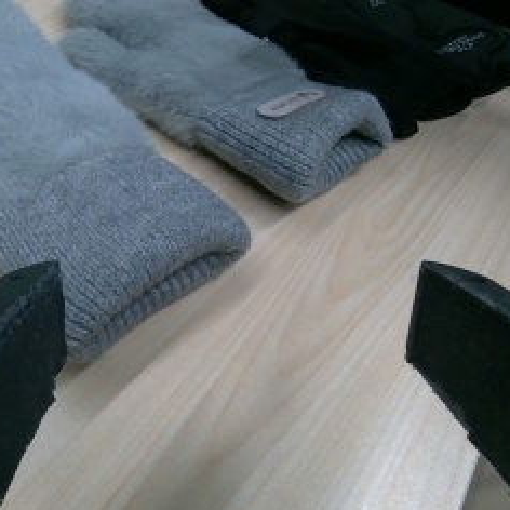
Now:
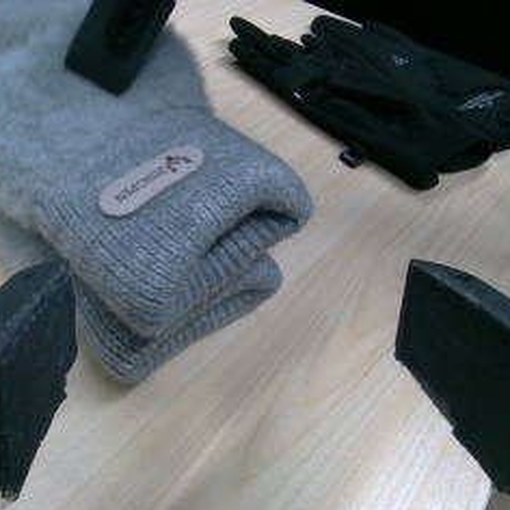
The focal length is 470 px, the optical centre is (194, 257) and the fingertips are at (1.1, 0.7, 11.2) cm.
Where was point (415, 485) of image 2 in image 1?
[399, 456]
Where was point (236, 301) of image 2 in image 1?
[200, 265]
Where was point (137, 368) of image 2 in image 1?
[86, 346]
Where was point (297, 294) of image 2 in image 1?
[268, 256]
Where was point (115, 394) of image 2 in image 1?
[66, 374]
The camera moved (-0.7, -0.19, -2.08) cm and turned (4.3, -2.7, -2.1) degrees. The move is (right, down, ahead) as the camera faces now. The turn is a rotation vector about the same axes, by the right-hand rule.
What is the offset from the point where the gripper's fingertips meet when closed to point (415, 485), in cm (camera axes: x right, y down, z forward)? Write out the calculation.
Match in image 1: (399, 456)
Lens distortion: small
Without the rotation = (399, 456) rotated by (-4.3, 2.7, 2.1) degrees = (426, 512)
Parallax in y = 512 - 485 = 27 px
Pixels from centre = 512 - 257 = 255 px
Depth = (focal length * move down - pixels from centre * move ahead) / parallax = (470 * (-0.19) - 255 * (-2.08)) / 27 = (-89.3 - (-530.4)) / 27 = 441.1 / 27 = 16.3 cm
Right of the camera ≈ 7.8 cm
Down from the camera ≈ 8.0 cm
From the fingertips = (right, down, depth) - fingertips = (7.8, 8.0, 16.3) - (1.1, 0.7, 11.2) = (6.7, 7.3, 5.1) cm
Is that point where the fingertips would close? no
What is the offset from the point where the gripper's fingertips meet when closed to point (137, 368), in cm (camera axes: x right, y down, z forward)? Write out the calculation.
Match in image 1: (86, 346)
Lens distortion: small
Without the rotation = (86, 346) rotated by (-4.3, 2.7, 2.1) degrees = (104, 378)
Parallax in x = 104 - 137 = -33 px
Pixels from centre = 104 - 194 = -90 px
Depth = (focal length * move right - pixels from centre * move ahead) / parallax = (470 * (-0.7) - (-90) * (-2.08)) / (-33) = (-329 - 187.2) / (-33) = -516.2 / (-33) = 15.6 cm
Right of the camera = (x - centre x) * depth / focal length = (137 - 194) * 15.6 / 470 = -1.9 cm
Down from the camera = (y - centre y) * depth / focal length = (368 - 257) * 15.6 / 470 = 3.7 cm
From the fingertips = (right, down, depth) - fingertips = (-1.9, 3.7, 15.6) - (1.1, 0.7, 11.2) = (-3.0, 3.0, 4.4) cm
Is that point where the fingertips would close? no
